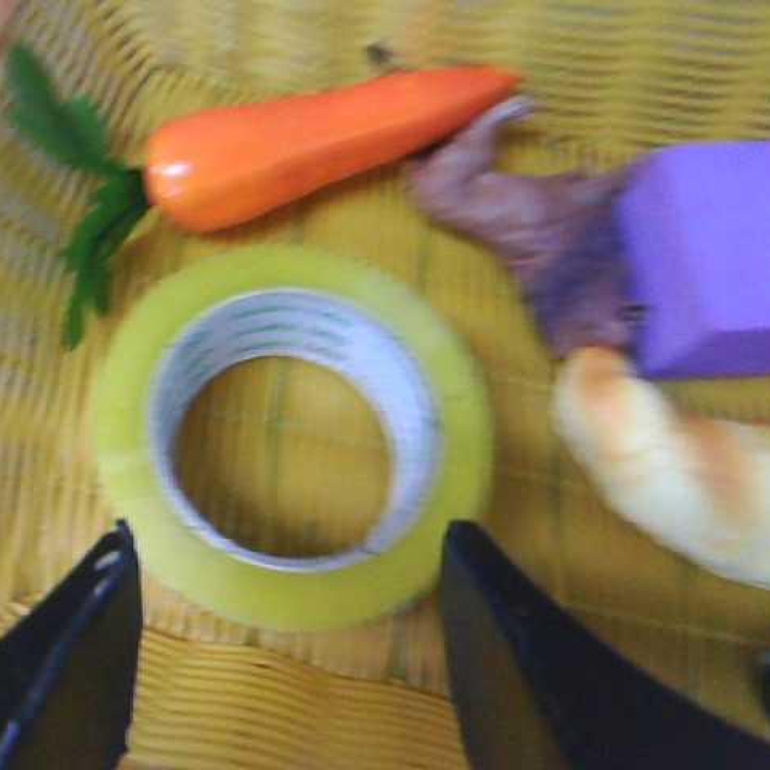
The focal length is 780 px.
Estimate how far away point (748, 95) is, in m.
0.292
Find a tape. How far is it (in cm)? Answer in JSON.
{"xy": [247, 303], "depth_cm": 23.5}
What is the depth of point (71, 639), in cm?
8.4
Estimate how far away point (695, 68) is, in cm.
28.8
